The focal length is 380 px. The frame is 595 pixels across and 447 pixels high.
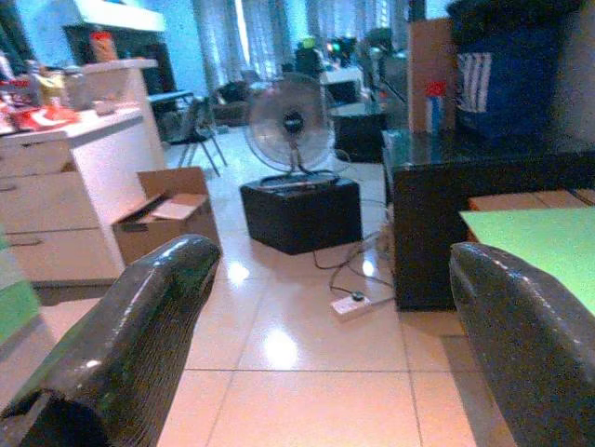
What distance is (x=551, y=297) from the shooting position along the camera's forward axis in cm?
6.9

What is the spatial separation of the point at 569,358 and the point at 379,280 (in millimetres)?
1380

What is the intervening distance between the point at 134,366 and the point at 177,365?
0.018 metres

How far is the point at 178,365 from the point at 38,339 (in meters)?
0.541

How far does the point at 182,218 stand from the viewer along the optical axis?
1.422m

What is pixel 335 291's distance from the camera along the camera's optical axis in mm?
1384

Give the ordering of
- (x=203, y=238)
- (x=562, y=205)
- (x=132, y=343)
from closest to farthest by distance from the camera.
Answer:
(x=132, y=343) < (x=203, y=238) < (x=562, y=205)

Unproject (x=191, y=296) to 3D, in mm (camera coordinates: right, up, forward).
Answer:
(-24, -16, 83)

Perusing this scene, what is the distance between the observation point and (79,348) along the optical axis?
59 millimetres

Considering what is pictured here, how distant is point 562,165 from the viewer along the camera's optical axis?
0.948 m

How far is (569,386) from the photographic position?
0.199 feet

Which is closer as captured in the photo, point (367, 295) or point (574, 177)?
point (574, 177)

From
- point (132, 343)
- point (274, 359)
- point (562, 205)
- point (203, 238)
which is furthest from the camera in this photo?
point (274, 359)

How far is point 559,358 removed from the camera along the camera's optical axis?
62mm

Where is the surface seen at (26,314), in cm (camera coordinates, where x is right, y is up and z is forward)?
(-35.2, -11.5, 48.2)

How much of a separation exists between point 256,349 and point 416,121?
93.1cm

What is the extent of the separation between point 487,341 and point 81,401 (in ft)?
0.259

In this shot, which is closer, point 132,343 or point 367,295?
point 132,343

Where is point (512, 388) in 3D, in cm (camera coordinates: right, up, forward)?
(4.2, -3.2, 7.4)

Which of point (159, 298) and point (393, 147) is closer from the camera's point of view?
point (159, 298)

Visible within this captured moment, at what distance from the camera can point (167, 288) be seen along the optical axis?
2.95 inches

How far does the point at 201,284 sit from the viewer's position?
8.7 centimetres

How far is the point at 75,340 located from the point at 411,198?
1042mm
